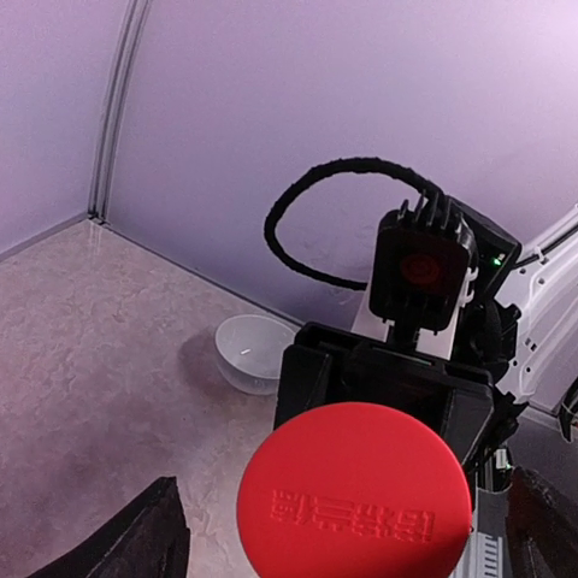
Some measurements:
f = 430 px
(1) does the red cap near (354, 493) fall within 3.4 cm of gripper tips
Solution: yes
